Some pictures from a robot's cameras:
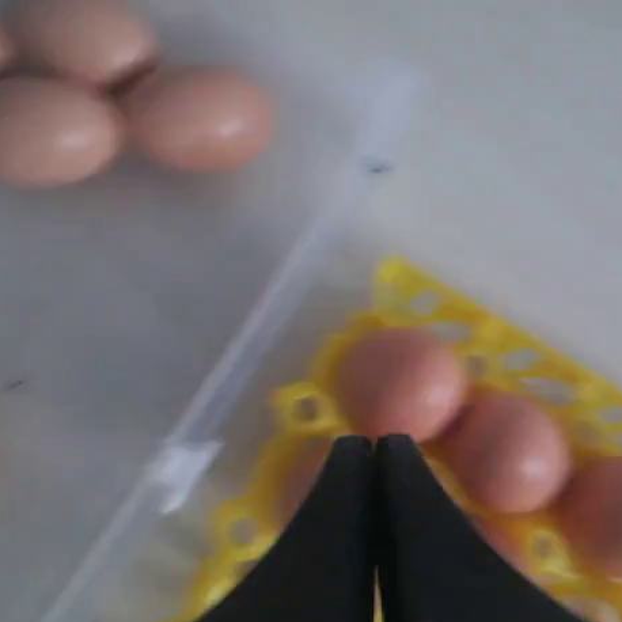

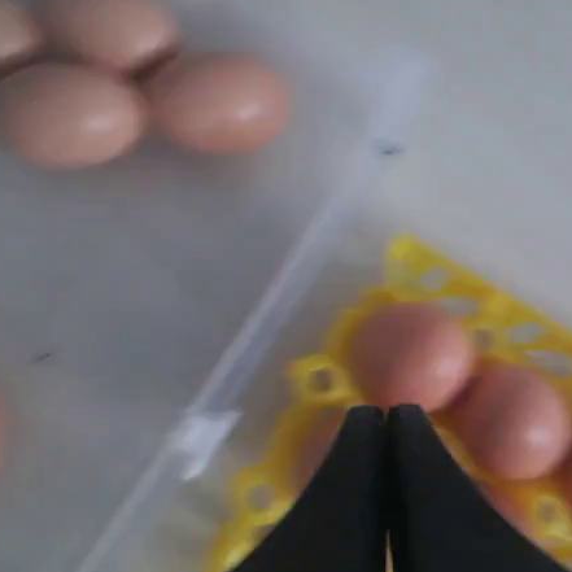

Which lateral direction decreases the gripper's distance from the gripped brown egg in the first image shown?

Left

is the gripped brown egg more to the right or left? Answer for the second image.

Left

